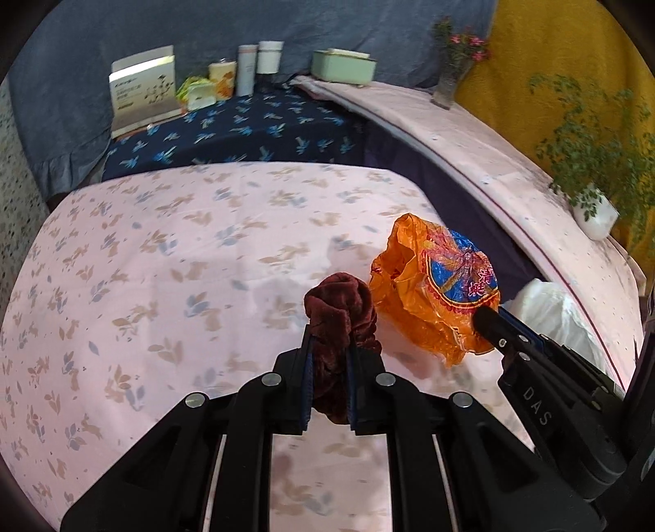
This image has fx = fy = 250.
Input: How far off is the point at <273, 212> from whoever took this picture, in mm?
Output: 288
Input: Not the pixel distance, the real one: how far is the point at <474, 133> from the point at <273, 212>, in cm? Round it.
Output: 78
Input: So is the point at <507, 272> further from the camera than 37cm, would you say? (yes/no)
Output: Yes
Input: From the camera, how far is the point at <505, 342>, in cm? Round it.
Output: 12
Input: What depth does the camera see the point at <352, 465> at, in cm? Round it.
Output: 14
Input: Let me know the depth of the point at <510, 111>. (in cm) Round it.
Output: 70
